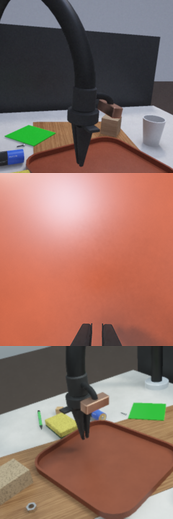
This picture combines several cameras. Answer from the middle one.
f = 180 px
What distance separates the spot at (14, 251) from the spot at (51, 311), in centimeters? A rough figure will do. Leave out the unit.
6
how far is the tray located at (97, 257) from the spot at (3, 234) in real life
(in centimeters) A rough figure will do. Leave out the unit.
8
Estimate, in the real 3D scene, the distance from the spot at (156, 333) to the spot at (149, 313). (in centimeters) A rough figure will do. Leave out the unit.
2
Guess how far the tray located at (97, 257) is from the lens. (in centimeters) A rough figure will do. Leave out the unit.
15
How far does the spot at (149, 313) lie from the point of view of this shot, in centimeters? A rough figure will do. Leave out the unit.
15
I want to know how far the spot at (14, 251) is from the camera. (in centimeters) A rough figure will do. Leave out the unit.
15
Distance, the spot at (2, 190) to the spot at (117, 263), in centimeters? A rough figure will do. Leave out the unit.
11
